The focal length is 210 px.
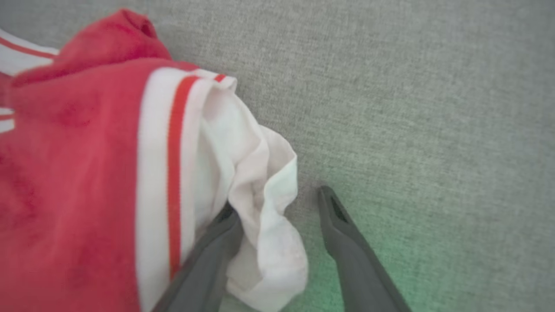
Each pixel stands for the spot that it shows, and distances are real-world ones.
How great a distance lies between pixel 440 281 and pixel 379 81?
0.301 feet

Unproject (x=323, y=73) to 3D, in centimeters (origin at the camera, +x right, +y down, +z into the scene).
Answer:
(2.2, -3.9, 10.1)

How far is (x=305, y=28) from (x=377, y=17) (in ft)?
0.118

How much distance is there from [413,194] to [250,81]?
8.9 centimetres

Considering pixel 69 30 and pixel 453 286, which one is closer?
pixel 453 286

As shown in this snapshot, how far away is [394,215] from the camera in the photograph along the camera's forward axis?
9.2cm

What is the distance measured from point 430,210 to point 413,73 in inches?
2.50

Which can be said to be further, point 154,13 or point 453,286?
point 154,13

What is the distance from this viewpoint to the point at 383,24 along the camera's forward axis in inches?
4.10

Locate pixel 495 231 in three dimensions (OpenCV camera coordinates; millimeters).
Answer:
(96, 33, 90)

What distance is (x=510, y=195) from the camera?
0.300 feet

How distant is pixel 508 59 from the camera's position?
0.328 feet

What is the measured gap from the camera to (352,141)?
0.096m

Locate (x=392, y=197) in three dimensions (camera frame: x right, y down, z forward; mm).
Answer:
(50, 18, 93)

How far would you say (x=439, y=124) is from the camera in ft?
0.315

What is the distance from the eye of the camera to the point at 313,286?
0.091 m

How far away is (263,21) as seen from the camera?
0.107 metres

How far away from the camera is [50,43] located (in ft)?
0.366

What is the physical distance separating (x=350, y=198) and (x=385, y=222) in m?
0.018
